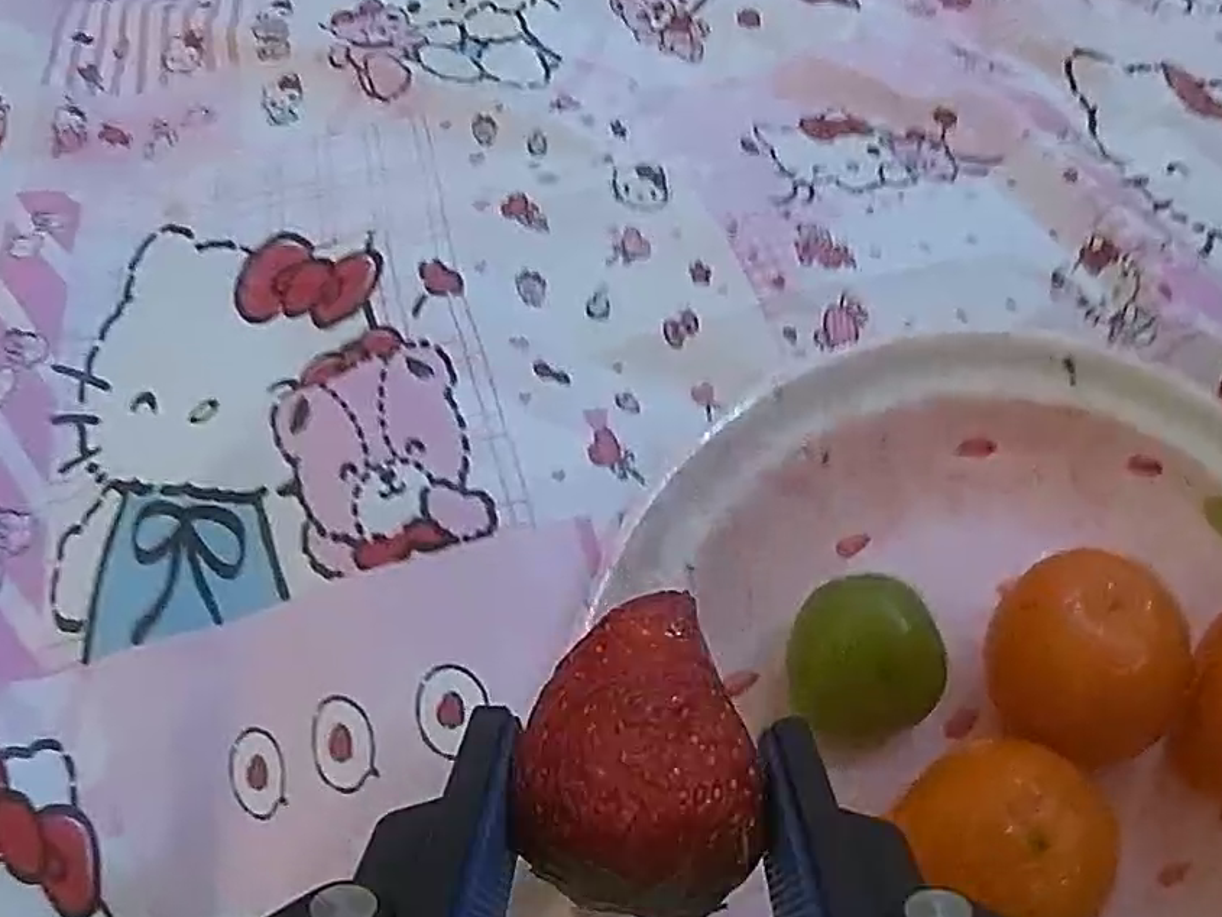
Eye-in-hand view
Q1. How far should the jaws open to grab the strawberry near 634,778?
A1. 2.9 cm

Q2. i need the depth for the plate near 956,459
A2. 20.0 cm

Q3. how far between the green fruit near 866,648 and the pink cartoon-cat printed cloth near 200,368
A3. 17.3 cm

